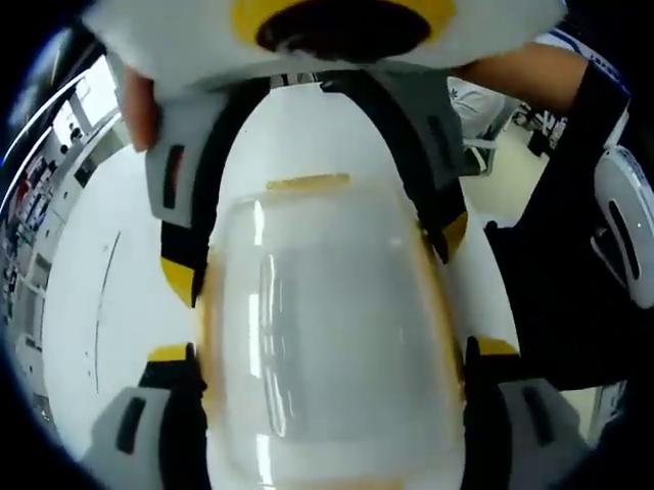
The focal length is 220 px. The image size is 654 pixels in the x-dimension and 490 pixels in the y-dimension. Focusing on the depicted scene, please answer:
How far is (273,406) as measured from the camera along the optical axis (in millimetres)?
139

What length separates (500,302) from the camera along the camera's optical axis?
0.561 feet

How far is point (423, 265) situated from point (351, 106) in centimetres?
35.1

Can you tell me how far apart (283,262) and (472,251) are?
20.4 centimetres

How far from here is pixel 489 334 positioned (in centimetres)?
15.7

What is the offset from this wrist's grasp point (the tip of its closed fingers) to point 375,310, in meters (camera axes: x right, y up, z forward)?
(0.041, -0.008, 0.056)

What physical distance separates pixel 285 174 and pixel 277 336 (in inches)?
7.85

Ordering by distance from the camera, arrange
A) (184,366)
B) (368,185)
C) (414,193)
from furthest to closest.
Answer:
1. (368,185)
2. (414,193)
3. (184,366)

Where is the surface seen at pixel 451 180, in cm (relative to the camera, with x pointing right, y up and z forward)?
(5.6, 3.0, 8.7)

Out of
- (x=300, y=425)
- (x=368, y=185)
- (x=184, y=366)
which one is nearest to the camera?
(x=184, y=366)

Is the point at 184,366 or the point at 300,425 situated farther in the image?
the point at 300,425

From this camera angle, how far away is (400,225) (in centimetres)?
22.3

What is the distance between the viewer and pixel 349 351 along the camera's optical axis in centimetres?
16.4

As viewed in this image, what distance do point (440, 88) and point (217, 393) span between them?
10.29 inches

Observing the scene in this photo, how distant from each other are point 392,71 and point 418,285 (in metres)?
0.177

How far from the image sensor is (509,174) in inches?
48.26

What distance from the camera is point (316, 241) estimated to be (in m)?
0.218

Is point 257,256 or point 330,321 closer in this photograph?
point 330,321

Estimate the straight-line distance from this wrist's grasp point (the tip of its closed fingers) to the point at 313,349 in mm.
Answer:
58

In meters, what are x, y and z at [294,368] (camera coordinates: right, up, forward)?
(-0.031, -0.104, 0.158)

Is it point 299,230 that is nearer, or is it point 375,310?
point 375,310

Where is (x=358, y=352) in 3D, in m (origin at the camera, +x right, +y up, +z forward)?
(0.022, -0.090, 0.163)

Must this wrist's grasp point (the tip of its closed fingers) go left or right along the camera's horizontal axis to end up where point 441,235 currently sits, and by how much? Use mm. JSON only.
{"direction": "right", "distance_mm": 64}

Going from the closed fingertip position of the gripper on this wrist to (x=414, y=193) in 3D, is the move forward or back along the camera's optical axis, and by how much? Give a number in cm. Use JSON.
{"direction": "back", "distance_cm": 2.0}

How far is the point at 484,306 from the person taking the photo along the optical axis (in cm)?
17.2

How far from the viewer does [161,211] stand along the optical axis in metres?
0.068

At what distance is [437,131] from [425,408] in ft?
0.656
